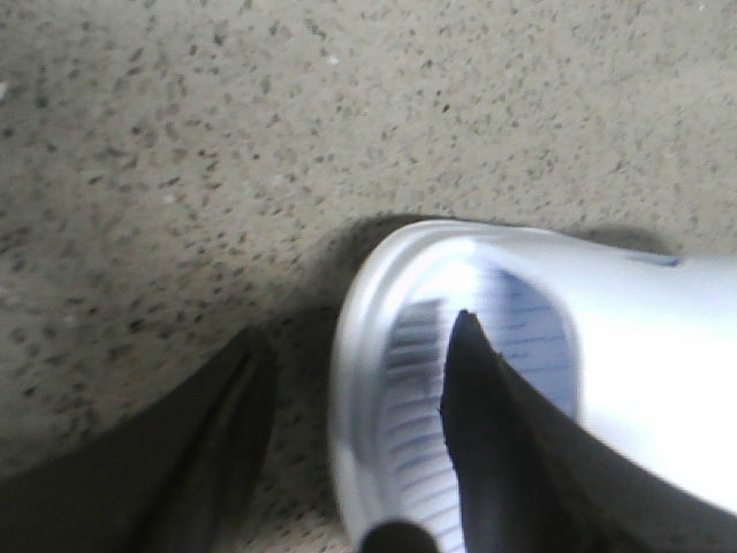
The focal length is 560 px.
Depth estimate for the spot at pixel (92, 375), please. I need it in centimeters. Round it.
Answer: around 11cm
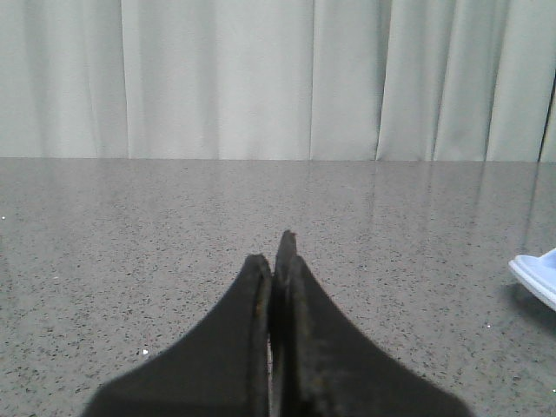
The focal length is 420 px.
Depth estimate for the spot at pixel (304, 387), please. I need it in centimeters. Round it.
Answer: around 6cm
